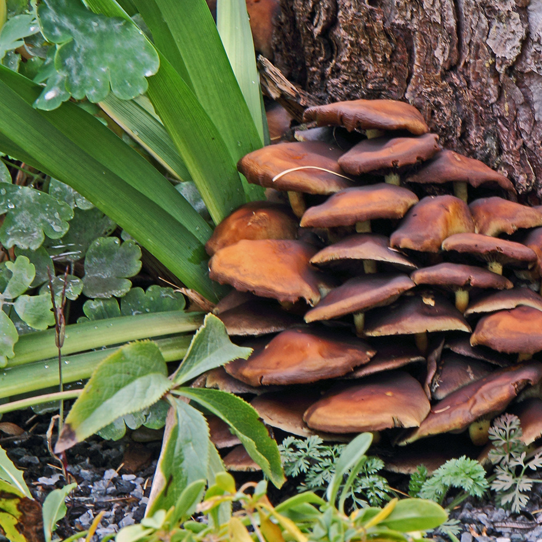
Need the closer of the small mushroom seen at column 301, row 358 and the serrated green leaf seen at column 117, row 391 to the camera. The serrated green leaf.
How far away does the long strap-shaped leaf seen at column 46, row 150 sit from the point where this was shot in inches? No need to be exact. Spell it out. Fifteen inches.
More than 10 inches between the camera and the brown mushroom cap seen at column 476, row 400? Yep.
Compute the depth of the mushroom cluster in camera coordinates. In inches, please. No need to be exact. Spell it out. Sixteen inches.
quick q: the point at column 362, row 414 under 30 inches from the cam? Yep.
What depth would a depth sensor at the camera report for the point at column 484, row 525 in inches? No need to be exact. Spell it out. Fifteen inches.
